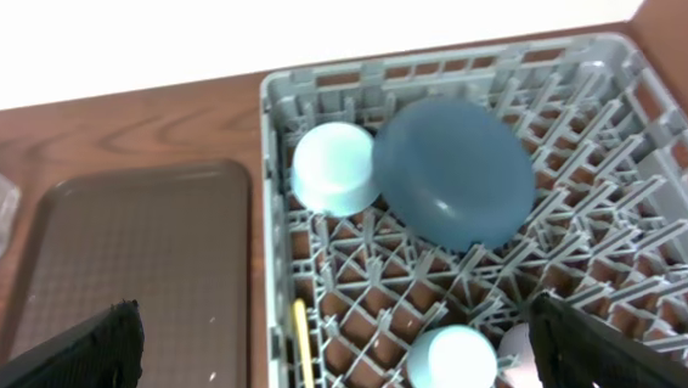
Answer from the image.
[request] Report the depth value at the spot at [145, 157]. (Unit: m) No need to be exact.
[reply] 0.58
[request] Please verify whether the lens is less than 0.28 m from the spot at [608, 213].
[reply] Nope.
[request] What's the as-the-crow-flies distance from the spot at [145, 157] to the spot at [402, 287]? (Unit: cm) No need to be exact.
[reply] 42
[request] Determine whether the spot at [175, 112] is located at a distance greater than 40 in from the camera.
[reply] Nope.
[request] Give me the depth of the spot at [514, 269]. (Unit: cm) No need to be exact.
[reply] 47
